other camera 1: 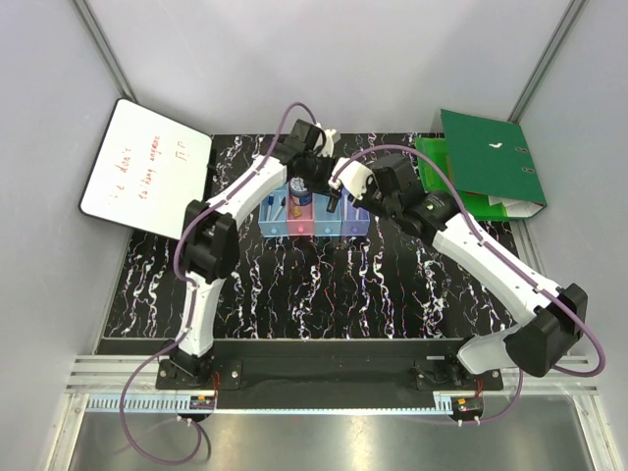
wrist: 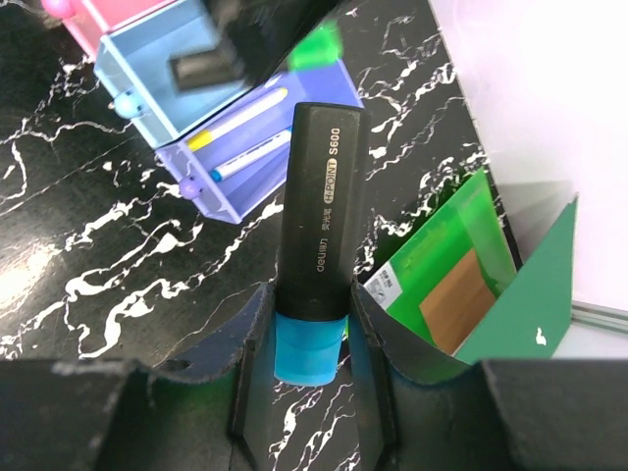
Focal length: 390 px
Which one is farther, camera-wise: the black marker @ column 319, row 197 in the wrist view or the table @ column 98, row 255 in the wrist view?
In terms of distance to the camera, between the black marker @ column 319, row 197 in the wrist view and the table @ column 98, row 255 in the wrist view the larger belongs to the table.
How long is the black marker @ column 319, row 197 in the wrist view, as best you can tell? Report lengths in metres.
The longest side of the black marker @ column 319, row 197 in the wrist view is approximately 0.098m.
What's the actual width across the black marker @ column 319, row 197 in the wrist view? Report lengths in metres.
To grasp the black marker @ column 319, row 197 in the wrist view, the gripper must open about 0.026m.
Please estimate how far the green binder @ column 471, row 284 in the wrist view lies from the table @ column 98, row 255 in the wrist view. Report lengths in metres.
The real-world distance between the green binder @ column 471, row 284 in the wrist view and the table @ column 98, row 255 in the wrist view is approximately 0.496m.
